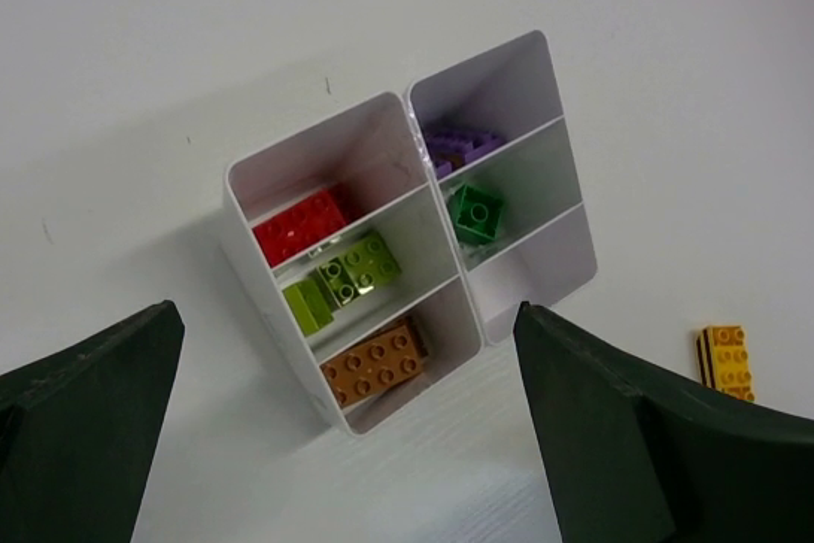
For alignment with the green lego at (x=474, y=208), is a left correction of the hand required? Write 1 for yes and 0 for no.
0
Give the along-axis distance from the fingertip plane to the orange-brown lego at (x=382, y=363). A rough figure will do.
4 inches.
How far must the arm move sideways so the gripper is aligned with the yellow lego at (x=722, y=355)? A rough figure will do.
11 inches to the right.
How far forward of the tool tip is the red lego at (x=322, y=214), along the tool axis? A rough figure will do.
6 inches.
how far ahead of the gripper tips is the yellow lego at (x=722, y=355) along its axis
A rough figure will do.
5 inches.
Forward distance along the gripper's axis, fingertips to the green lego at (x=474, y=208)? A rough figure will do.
8 inches.
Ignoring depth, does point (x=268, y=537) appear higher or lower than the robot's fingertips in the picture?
Lower.
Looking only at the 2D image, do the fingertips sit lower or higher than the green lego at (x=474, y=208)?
Lower.
